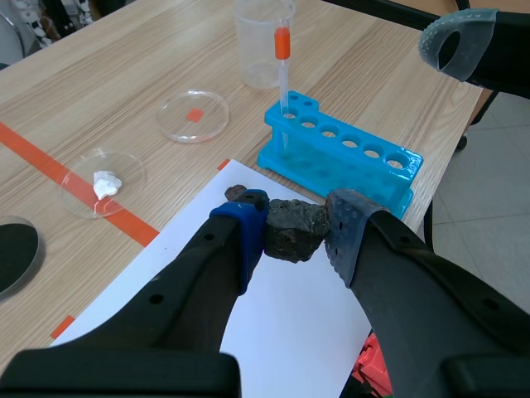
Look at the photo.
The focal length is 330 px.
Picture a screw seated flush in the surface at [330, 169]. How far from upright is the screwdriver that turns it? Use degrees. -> 9
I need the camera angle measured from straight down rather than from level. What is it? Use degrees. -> 35
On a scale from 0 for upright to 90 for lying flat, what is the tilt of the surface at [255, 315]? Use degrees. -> 90
